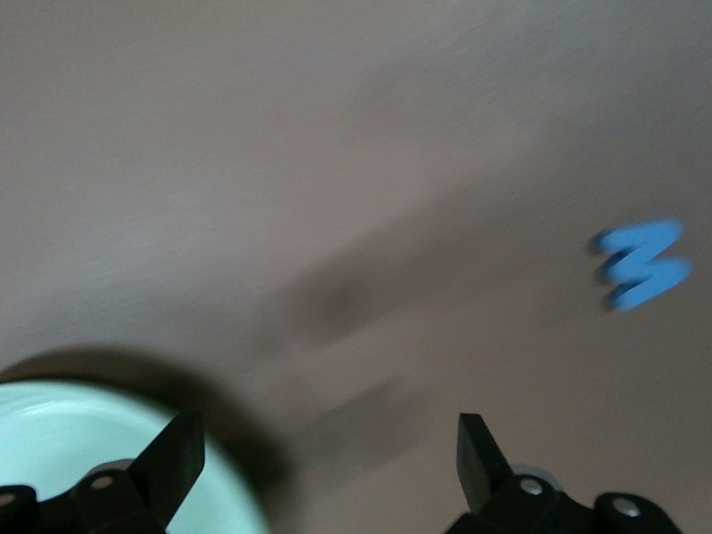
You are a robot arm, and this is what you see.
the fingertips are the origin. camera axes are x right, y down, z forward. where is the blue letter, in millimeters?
(142, -60, 34)

